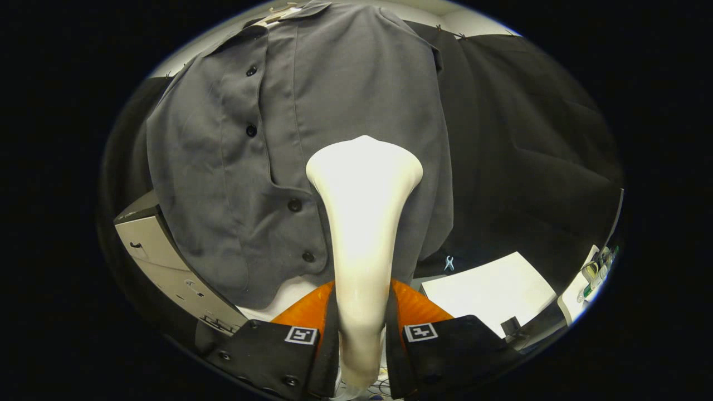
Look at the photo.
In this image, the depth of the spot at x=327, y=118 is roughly 17 centimeters.
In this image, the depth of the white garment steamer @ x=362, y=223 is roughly 12 centimeters.
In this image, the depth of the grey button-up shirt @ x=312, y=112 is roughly 17 centimeters.
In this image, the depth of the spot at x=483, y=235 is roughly 97 centimeters.
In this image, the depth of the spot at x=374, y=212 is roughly 13 centimeters.
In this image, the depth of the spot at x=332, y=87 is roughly 16 centimeters.
